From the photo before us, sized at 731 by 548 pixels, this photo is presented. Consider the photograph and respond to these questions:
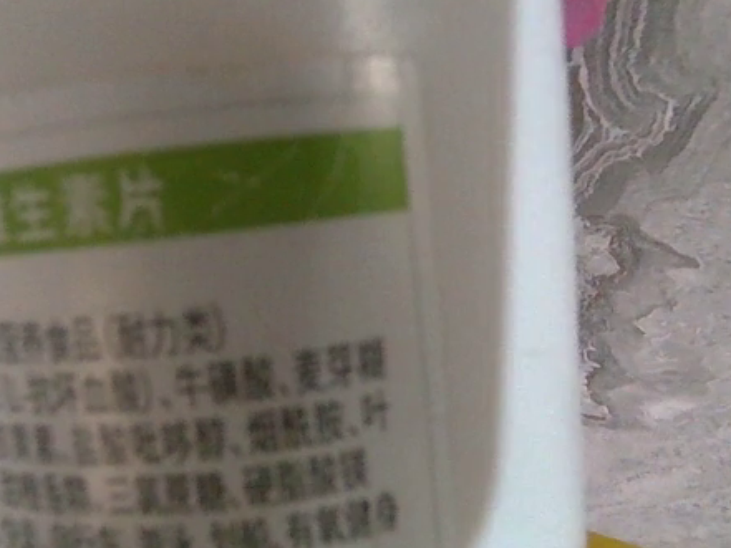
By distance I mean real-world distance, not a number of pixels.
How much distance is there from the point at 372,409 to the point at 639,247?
10.2 cm

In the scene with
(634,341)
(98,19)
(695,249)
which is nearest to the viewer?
(98,19)

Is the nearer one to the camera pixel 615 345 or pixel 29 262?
pixel 29 262

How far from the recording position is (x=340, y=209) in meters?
0.043

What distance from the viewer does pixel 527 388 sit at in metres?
0.052

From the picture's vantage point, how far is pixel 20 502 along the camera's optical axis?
4.3cm

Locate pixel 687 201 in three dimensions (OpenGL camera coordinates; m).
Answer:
(0.054, 0.012, -0.116)

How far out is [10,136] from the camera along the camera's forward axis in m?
0.040

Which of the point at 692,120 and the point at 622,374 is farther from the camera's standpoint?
the point at 622,374

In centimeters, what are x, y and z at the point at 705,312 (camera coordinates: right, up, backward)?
(6.9, -0.8, -13.8)

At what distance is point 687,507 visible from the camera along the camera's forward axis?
0.235 metres

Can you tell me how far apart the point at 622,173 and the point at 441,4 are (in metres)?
0.080

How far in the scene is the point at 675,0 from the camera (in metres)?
0.087

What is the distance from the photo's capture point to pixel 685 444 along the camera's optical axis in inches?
7.65

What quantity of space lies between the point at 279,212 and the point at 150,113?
0.033 ft

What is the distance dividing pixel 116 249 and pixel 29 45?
0.046 ft

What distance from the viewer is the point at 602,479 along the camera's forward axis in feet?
0.820

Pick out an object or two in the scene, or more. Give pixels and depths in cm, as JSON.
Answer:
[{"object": "white bottle", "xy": [203, 317], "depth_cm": 4.1}]
